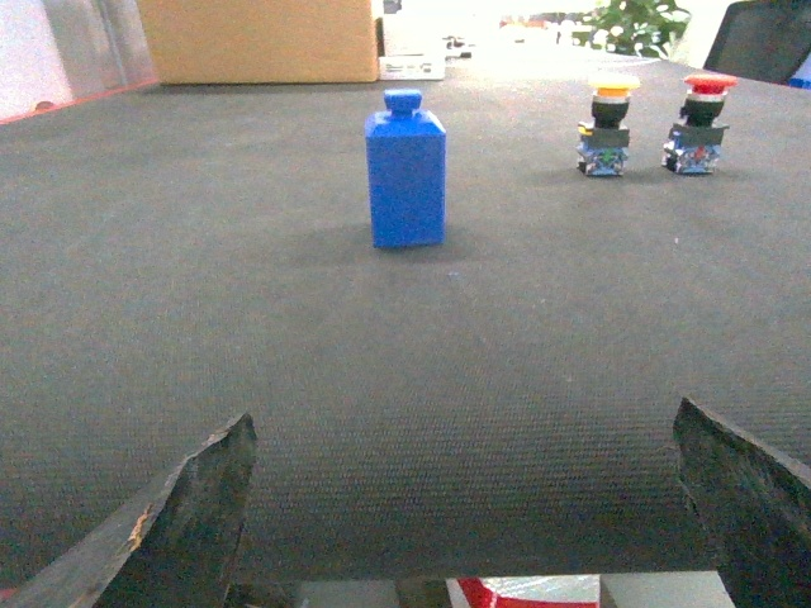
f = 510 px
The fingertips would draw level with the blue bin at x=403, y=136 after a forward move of 22.7 centimetres.
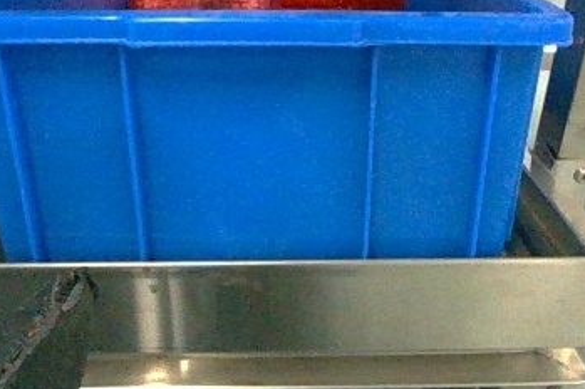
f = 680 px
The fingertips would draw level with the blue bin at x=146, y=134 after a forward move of 25.1 centimetres.
